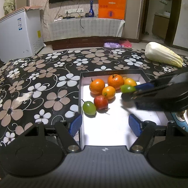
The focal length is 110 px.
Q: I'm curious how wide the red fruit at 101,102 is.
A: 3.0 cm
Q: Along the viewing direction, how far away is the flowered tablecloth at 33,81?
A: 30.8 cm
